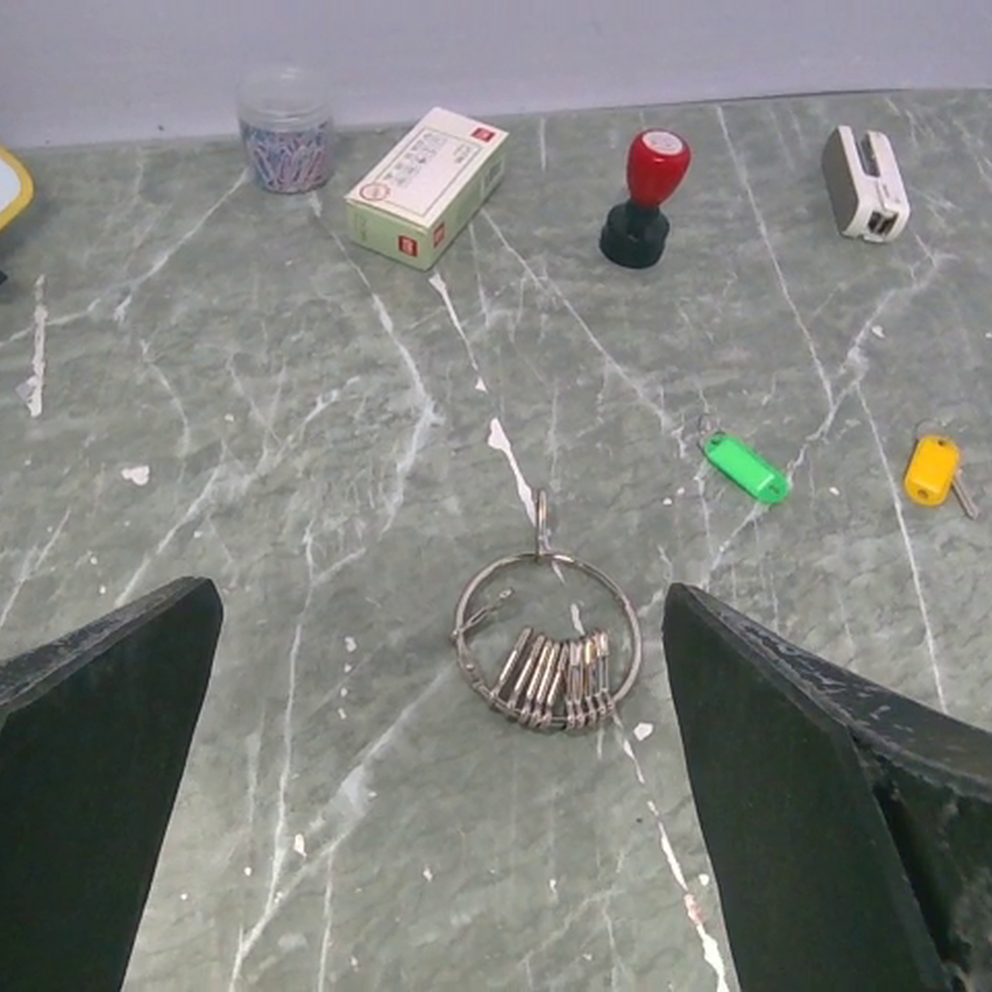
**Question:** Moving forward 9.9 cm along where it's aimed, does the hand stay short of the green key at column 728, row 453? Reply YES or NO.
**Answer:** YES

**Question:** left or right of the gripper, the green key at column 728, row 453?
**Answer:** Right

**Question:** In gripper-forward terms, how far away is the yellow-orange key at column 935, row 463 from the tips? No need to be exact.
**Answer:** 22 cm

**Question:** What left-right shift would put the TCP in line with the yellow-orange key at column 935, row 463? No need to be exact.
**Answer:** 25 cm right

